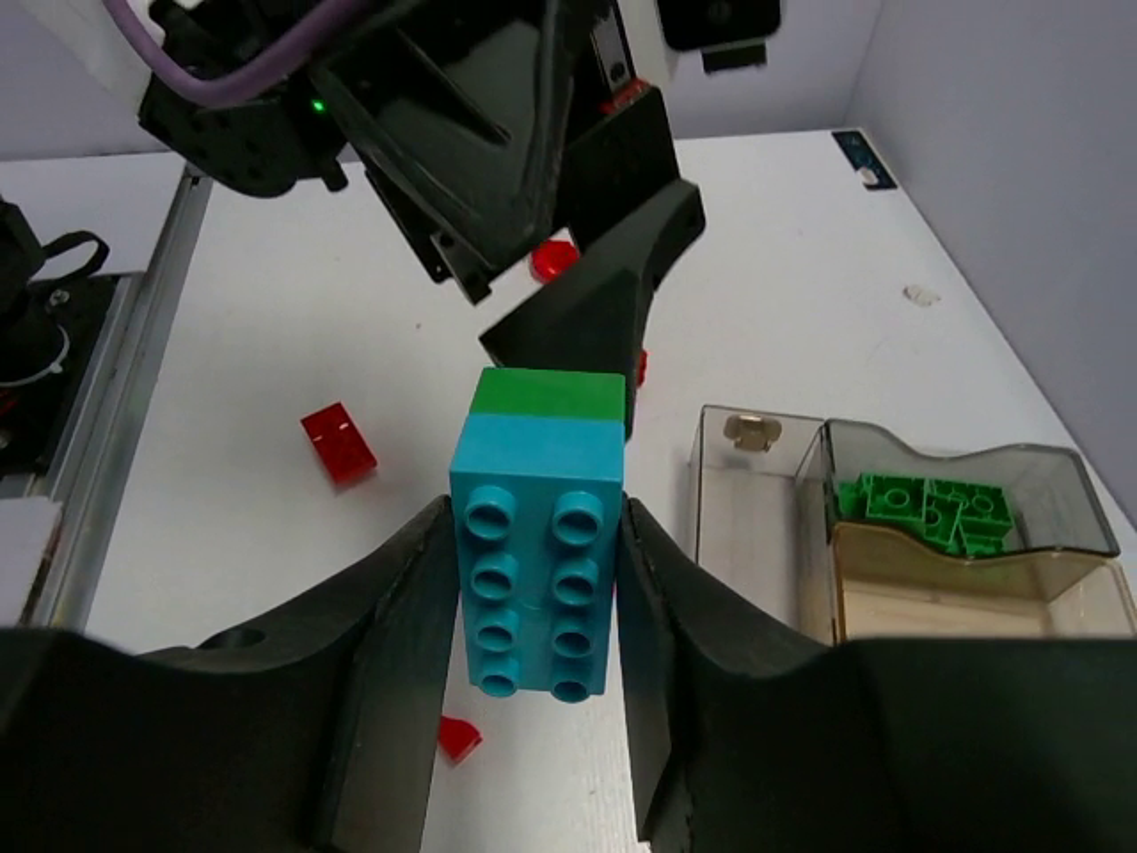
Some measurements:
### what length is the green brick located at <555, 393>
In centimetres, please.
3.1 cm

### What's the range from the camera to the cyan brick located at <539, 569>? In centimetres, please.
14.1 cm

